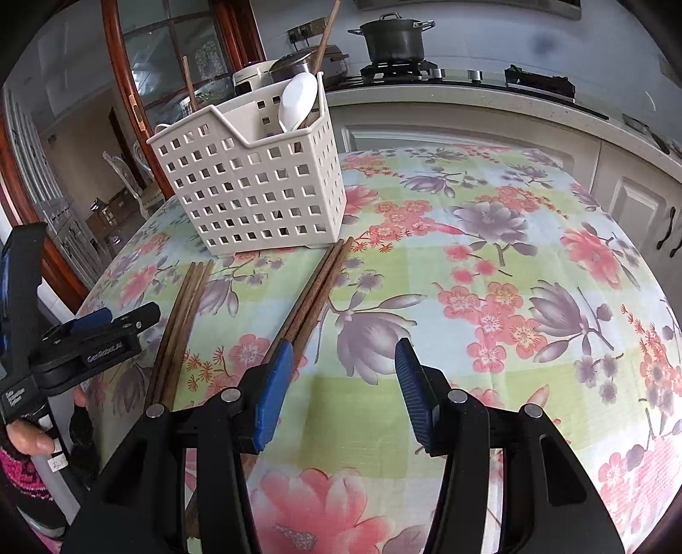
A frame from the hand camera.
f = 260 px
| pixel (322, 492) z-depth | 0.102 metres |
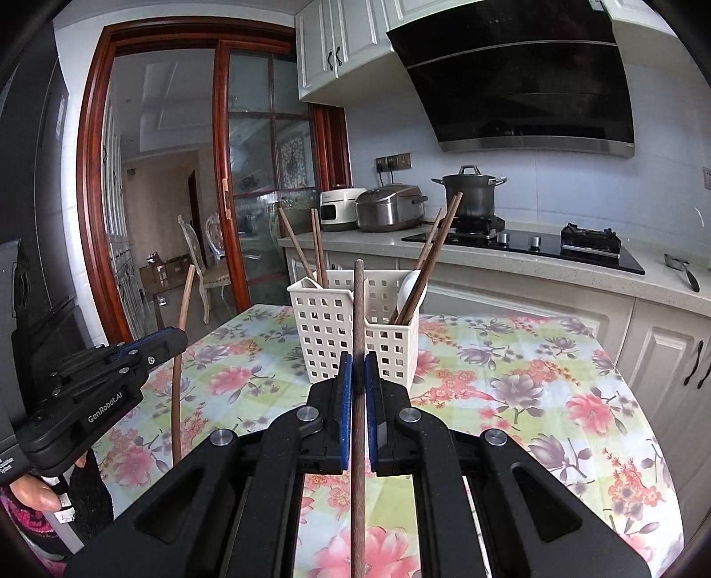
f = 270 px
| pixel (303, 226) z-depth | 1.734 metres |
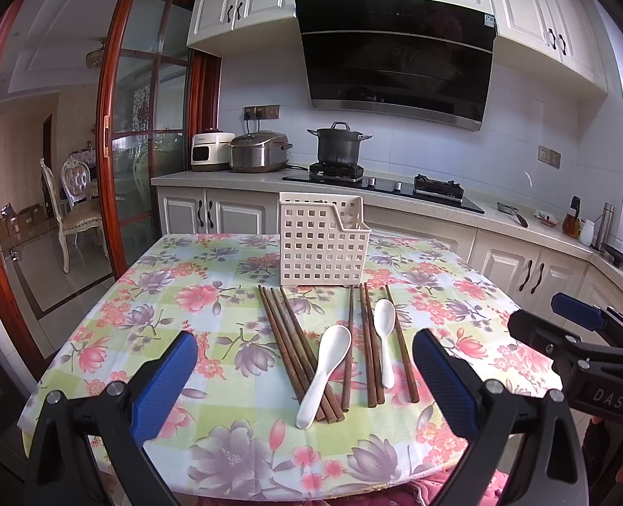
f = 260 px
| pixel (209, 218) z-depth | 1.152 metres |
